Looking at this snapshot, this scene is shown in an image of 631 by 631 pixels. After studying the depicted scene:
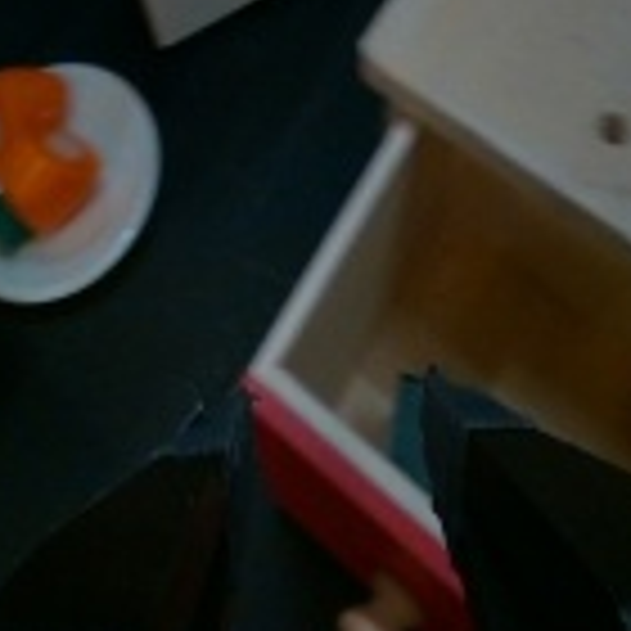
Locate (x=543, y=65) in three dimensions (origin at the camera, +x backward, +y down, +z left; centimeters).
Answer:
(-22.4, -5.9, -7.2)

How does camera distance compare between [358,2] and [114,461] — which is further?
[358,2]

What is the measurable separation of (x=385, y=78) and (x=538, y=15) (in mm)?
53

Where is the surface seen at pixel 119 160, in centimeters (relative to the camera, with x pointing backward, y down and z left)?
(-33.2, -5.5, 9.2)

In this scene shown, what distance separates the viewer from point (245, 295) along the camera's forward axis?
1.023 feet

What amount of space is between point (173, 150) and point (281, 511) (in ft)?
0.480

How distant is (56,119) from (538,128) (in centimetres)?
21.2

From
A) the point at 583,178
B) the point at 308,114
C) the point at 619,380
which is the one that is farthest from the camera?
the point at 308,114

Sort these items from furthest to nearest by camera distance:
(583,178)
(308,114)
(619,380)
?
(308,114) → (619,380) → (583,178)

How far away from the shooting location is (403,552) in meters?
0.201

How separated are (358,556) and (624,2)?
163mm

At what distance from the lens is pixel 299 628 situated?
0.260m

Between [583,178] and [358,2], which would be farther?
[358,2]

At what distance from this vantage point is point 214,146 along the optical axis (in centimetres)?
34.3

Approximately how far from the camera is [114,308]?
0.312m

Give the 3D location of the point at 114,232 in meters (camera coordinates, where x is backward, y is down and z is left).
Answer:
(-0.319, -0.028, 0.091)

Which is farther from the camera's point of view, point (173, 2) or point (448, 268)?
point (173, 2)

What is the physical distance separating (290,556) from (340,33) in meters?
0.204

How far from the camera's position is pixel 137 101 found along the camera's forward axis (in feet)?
1.123

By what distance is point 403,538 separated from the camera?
0.196 meters

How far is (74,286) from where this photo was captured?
31.0cm

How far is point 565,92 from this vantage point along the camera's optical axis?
0.220m
